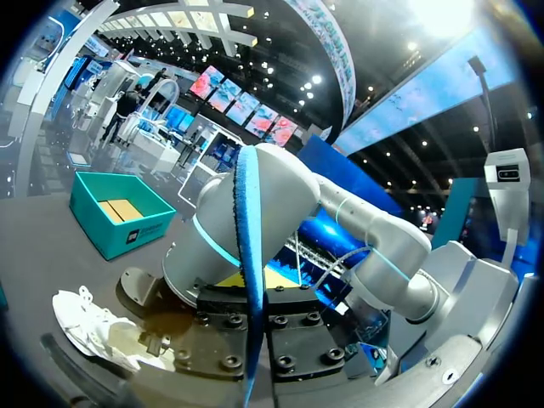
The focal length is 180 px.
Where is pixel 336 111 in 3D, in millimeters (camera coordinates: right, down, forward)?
(2089, -2728, 4574)

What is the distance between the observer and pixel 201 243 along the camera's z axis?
0.490 ft

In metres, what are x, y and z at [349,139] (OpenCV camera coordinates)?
(2.734, -2.076, 5.170)

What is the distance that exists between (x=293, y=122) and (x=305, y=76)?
7.745 feet

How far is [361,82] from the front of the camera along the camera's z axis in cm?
336.4

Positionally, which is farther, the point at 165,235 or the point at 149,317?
the point at 165,235

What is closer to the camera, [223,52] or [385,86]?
[385,86]

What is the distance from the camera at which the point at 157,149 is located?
411.9 centimetres

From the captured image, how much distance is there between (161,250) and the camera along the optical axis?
2.028ft

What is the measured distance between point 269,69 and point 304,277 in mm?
5879

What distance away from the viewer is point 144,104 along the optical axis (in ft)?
12.40

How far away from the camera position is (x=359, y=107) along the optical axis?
418.2 centimetres

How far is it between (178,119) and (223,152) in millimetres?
2303

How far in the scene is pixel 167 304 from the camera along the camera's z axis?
167 mm

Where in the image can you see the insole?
[248,256]

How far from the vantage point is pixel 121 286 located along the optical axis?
0.496ft

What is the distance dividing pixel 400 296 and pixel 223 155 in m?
6.58

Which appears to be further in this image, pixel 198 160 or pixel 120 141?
pixel 198 160
